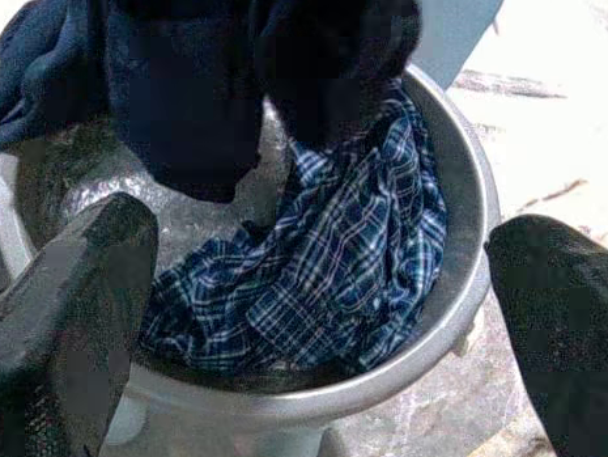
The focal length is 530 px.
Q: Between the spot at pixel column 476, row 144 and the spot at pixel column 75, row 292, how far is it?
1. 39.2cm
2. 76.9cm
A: 1
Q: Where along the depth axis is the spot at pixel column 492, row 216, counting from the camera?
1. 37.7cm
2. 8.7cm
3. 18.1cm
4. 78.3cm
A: 1
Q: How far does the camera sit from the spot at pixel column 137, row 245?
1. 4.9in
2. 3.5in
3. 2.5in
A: 2
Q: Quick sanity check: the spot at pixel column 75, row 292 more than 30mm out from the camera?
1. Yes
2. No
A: 1
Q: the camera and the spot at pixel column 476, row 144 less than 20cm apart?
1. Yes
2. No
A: 2
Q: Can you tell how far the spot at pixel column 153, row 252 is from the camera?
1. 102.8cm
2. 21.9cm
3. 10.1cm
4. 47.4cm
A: 3
